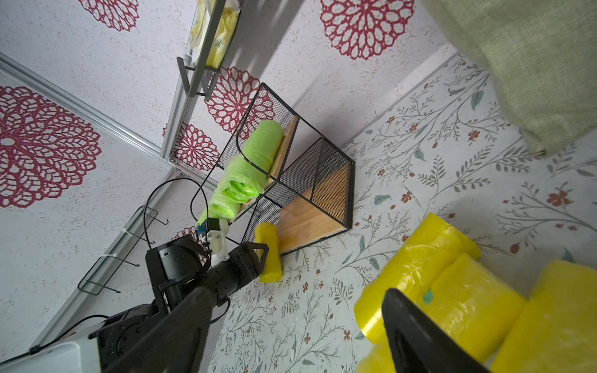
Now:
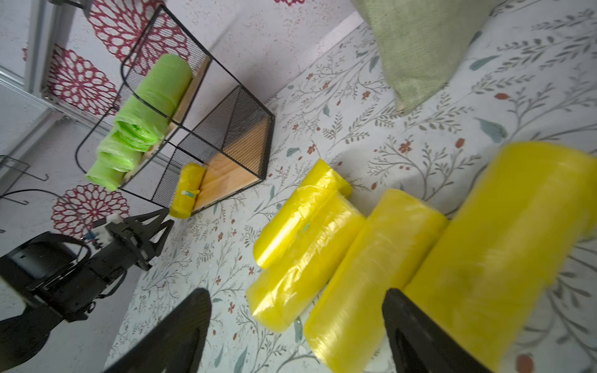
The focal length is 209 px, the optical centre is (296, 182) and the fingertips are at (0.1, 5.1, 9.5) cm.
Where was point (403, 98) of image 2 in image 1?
[543, 137]
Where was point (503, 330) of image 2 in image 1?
out of view
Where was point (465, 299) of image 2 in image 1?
out of view
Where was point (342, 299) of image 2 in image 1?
out of view
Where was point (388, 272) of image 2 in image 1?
out of view
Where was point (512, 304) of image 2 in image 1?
out of view
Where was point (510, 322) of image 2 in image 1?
out of view
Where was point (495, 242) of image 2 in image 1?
out of view
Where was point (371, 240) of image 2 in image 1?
[554, 339]
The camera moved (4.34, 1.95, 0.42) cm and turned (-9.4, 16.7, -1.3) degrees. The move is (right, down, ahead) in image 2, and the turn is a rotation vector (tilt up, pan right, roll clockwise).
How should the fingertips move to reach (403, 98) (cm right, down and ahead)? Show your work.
In image 1: (543, 137)
Lens distortion: small
Without the rotation = (543, 137) rotated by (9.4, -16.7, 1.3) degrees = (439, 119)
Parallax in x = 439 - 403 = 36 px
Pixels from centre = 439 - 296 = 143 px
Depth = (focal length * move right - pixels from centre * move ahead) / parallax = (209 * 4.34 - 143 * 0.42) / 36 = (907.06 - 60.06) / 36 = 847 / 36 = 23.5 cm
Right of the camera: about 12.1 cm
Down from the camera: about -8.9 cm
Offset = (right, down, depth) - fingertips = (12.1, -8.9, 23.5) - (0.1, 5.1, 9.5) = (12.0, -14.0, 14.0) cm
Between the fingers? no
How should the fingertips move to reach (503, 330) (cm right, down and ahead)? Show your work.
In image 1: out of view, so can't triangulate
Depth: about 10.9 cm
Right of the camera: about 10.9 cm
Down from the camera: about 7.2 cm
Offset = (right, down, depth) - fingertips = (10.9, 7.2, 10.9) - (0.1, 5.1, 9.5) = (10.8, 2.1, 1.4) cm
Between the fingers? no
